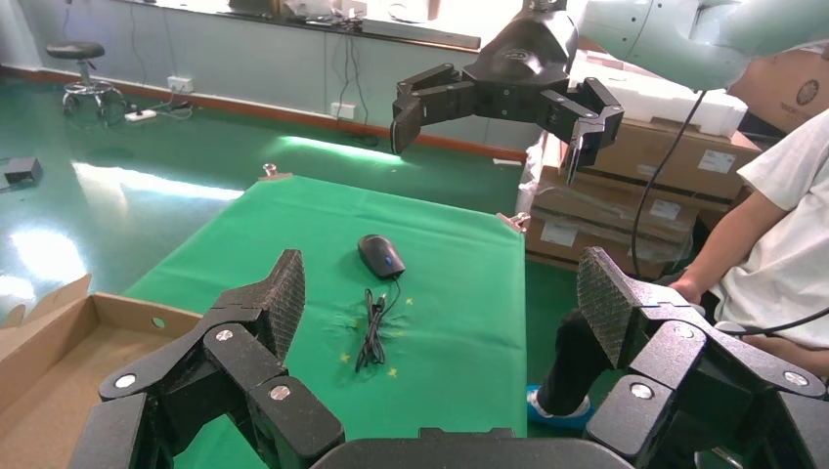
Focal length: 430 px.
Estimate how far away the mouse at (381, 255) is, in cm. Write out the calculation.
Physical span ~ 5.9 cm
Edge pixels: (366, 265), (395, 248)
Apparent span = sqrt((395 - 366)**2 + (265 - 248)**2) = 34 px
Distance from the camera = focal length * physical span / apparent span = 430 * 5.9 / 34 = 74.6 cm
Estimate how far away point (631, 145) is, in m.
1.732
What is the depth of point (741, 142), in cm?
168.3
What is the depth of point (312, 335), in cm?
59.8
